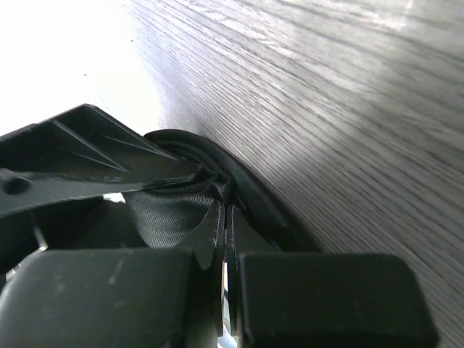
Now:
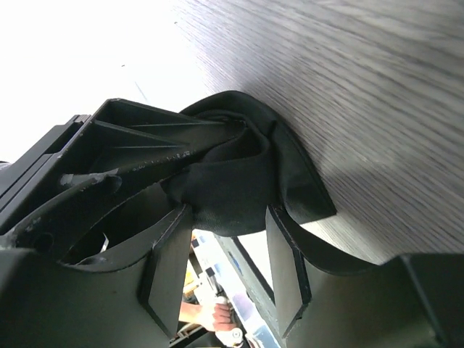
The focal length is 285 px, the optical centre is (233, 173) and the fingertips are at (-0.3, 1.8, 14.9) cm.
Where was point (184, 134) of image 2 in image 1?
[133, 158]
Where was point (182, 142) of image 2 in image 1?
[125, 166]
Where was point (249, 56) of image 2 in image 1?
[201, 83]
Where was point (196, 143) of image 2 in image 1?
[137, 171]
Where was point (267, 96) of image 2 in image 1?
[221, 123]
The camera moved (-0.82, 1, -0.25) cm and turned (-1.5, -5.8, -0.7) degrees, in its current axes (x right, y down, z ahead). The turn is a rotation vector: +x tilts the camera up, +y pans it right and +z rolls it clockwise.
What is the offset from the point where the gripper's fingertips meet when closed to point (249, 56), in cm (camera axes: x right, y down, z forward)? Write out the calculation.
Same point in image 1: (201, 83)
Lens distortion: small
Without the rotation = (201, 83) rotated by (1.5, 5.8, 0.7) degrees = (231, 75)
Parallax in y = 75 − 56 = 19 px
Pixels from centre = 75 − 173 = -98 px
Depth = (focal length × move down − pixels from centre × move ahead) / parallax = (285 × 1 − (-98) × (-0.25)) / 19 = (285 − 24.5) / 19 = 260.5 / 19 = 13.7 cm
Right of the camera = (x − centre x) × depth / focal length = (249 − 233) × 13.7 / 285 = 0.8 cm
Down from the camera = (y − centre y) × depth / focal length = (56 − 173) × 13.7 / 285 = -5.6 cm
Offset = (right, down, depth) − fingertips = (0.8, -5.6, 13.7) − (-0.3, 1.8, 14.9) = (1.1, -7.4, -1.2) cm
If I closed now, would that point be between the fingertips? no
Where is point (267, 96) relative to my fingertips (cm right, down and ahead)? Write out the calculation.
Same point in image 1: (221, 123)
Lens distortion: small
Without the rotation = (221, 123) rotated by (1.5, 5.8, 0.7) degrees = (251, 115)
Parallax in y = 115 − 96 = 19 px
Pixels from centre = 115 − 173 = -58 px
Depth = (focal length × move down − pixels from centre × move ahead) / parallax = (285 × 1 − (-58) × (-0.25)) / 19 = (285 − 14.5) / 19 = 270.5 / 19 = 14.2 cm
Right of the camera = (x − centre x) × depth / focal length = (267 − 233) × 14.2 / 285 = 1.7 cm
Down from the camera = (y − centre y) × depth / focal length = (96 − 173) × 14.2 / 285 = -3.8 cm
Offset = (right, down, depth) − fingertips = (1.7, -3.8, 14.2) − (-0.3, 1.8, 14.9) = (2.0, -5.6, -0.7) cm
If I closed now, would that point be between the fingertips? no
